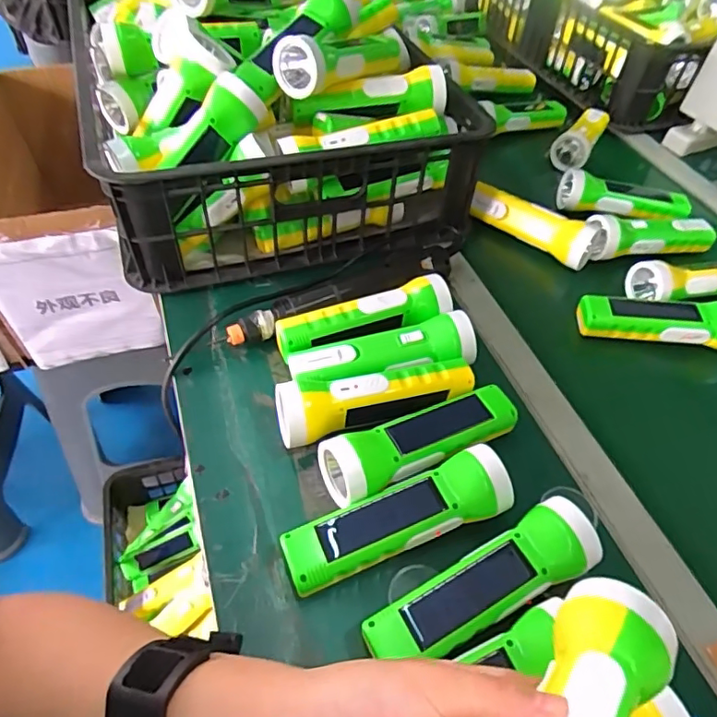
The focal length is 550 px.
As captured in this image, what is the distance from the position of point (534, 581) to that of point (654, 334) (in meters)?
0.330

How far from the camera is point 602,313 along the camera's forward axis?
1.848ft

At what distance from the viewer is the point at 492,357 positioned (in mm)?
538

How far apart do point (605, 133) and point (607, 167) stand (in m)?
0.068

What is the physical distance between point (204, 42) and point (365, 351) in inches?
13.27

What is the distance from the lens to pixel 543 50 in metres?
1.056

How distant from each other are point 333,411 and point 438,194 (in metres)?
0.311

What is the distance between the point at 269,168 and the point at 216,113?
0.068 meters

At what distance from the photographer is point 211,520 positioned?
427 millimetres

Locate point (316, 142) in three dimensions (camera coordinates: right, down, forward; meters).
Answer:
(-0.041, -0.214, 0.543)

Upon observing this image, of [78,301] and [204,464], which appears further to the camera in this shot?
[78,301]

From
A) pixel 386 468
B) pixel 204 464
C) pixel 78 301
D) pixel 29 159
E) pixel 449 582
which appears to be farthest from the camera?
pixel 29 159

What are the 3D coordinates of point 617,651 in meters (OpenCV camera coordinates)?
(0.114, 0.129, 0.237)

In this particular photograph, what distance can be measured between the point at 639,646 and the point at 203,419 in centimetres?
37.0

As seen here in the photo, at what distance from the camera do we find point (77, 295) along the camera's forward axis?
74.4 centimetres

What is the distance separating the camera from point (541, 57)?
1.054 meters

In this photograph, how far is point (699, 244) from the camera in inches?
26.87

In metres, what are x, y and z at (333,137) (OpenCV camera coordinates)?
(-0.024, -0.218, 0.542)

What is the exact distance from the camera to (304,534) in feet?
1.277

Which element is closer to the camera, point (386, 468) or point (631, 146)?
point (386, 468)

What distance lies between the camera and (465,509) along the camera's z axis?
404 millimetres

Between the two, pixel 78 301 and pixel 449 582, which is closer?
pixel 449 582

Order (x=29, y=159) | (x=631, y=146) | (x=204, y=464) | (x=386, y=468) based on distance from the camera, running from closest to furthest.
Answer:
(x=386, y=468)
(x=204, y=464)
(x=631, y=146)
(x=29, y=159)
